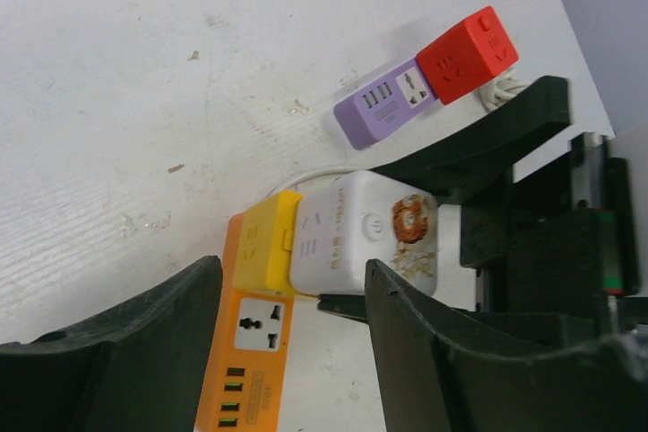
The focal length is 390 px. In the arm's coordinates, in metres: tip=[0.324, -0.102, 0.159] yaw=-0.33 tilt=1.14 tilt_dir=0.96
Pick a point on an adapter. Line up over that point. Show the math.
Adapter: pixel (367, 218)
Going straight down, the gripper lands at: (190, 275)
Error right in the picture ~ 0.040 m
Error up in the picture ~ 0.023 m
Picture right, in the arm's axes = (cos(yaw), sin(yaw)) = (cos(-0.33), sin(-0.33)) = (0.946, -0.324)
Picture up, in the arm's axes = (-sin(yaw), cos(yaw)) = (0.324, 0.946)
Move = error right * picture right + error up * picture up = 0.040 * (0.946, -0.324) + 0.023 * (0.324, 0.946) = (0.045, 0.009) m
Target = tip + move = (0.324, -0.102) + (0.045, 0.009) = (0.369, -0.093) m
Length of the move = sqrt(0.045**2 + 0.009**2) = 0.046 m
Already lined up (within 0.02 m)? 0.046 >= 0.02, so no
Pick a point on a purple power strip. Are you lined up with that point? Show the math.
Purple power strip: pixel (388, 103)
Going straight down, the gripper lands at: (190, 275)
Error right in the picture ~ 0.163 m
Error up in the picture ~ 0.163 m
Picture right, in the arm's axes = (cos(yaw), sin(yaw)) = (cos(-0.33), sin(-0.33)) = (0.946, -0.324)
Picture up, in the arm's axes = (-sin(yaw), cos(yaw)) = (0.324, 0.946)
Move = error right * picture right + error up * picture up = 0.163 * (0.946, -0.324) + 0.163 * (0.324, 0.946) = (0.207, 0.101) m
Target = tip + move = (0.324, -0.102) + (0.207, 0.101) = (0.531, -0.001) m
Length of the move = sqrt(0.207**2 + 0.101**2) = 0.230 m
Lined up (within 0.02 m)? 0.230 >= 0.02, so no
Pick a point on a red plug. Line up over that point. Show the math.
Red plug: pixel (471, 54)
Going straight down, the gripper lands at: (190, 275)
Error right in the picture ~ 0.213 m
Error up in the picture ~ 0.199 m
Picture right, in the arm's axes = (cos(yaw), sin(yaw)) = (cos(-0.33), sin(-0.33)) = (0.946, -0.324)
Picture up, in the arm's axes = (-sin(yaw), cos(yaw)) = (0.324, 0.946)
Move = error right * picture right + error up * picture up = 0.213 * (0.946, -0.324) + 0.199 * (0.324, 0.946) = (0.266, 0.119) m
Target = tip + move = (0.324, -0.102) + (0.266, 0.119) = (0.590, 0.017) m
Length of the move = sqrt(0.266**2 + 0.119**2) = 0.291 m
Already lined up (within 0.02 m)? 0.291 >= 0.02, so no
